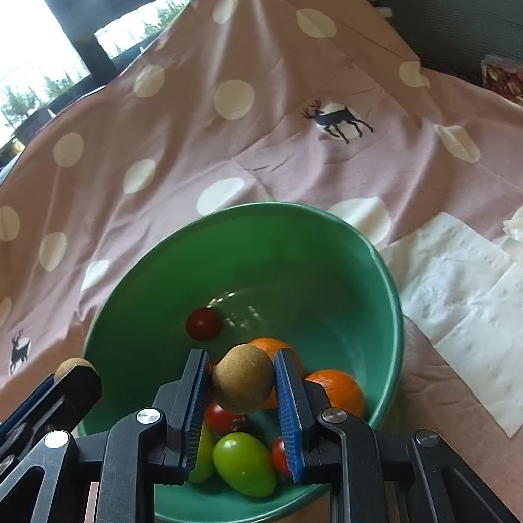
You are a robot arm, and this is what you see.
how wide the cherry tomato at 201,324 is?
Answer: 1.2 inches
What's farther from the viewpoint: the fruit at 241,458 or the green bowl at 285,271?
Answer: the green bowl
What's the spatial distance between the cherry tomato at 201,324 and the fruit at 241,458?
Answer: 4.6 inches
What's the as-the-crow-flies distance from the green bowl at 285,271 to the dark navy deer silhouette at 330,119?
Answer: 10.5 inches
